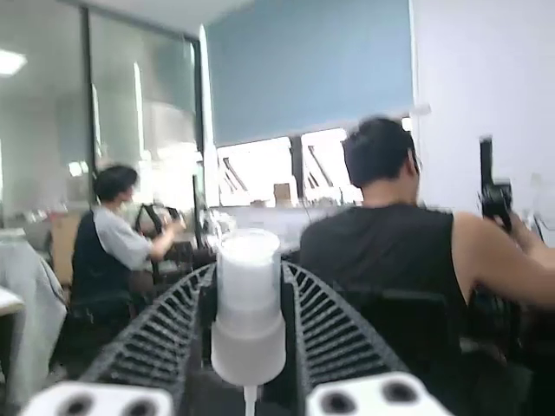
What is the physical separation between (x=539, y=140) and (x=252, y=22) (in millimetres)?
2191

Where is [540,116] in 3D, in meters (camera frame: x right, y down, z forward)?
(1.223, -0.401, 1.802)

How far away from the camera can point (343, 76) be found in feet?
8.279

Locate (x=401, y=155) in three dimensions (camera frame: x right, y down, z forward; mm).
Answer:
(308, -116, 944)

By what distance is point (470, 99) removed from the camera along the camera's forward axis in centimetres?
200.8

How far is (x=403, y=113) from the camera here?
226.4 cm

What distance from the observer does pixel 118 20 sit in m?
3.313

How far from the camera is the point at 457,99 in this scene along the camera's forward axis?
205.1 centimetres

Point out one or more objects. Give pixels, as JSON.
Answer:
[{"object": "thin tube", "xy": [249, 398]}, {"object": "collar grip", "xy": [249, 303]}]

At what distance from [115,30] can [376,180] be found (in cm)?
313.6

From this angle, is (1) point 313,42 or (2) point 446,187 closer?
(2) point 446,187

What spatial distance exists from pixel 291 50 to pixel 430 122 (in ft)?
3.871

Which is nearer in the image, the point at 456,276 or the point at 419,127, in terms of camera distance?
the point at 456,276

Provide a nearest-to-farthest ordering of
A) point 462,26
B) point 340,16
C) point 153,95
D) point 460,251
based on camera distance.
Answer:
point 460,251 < point 462,26 < point 340,16 < point 153,95

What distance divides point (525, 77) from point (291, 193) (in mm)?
1570

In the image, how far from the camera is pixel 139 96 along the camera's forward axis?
3.395 m

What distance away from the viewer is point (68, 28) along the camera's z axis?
308.0 cm

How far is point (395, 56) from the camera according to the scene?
7.496 ft
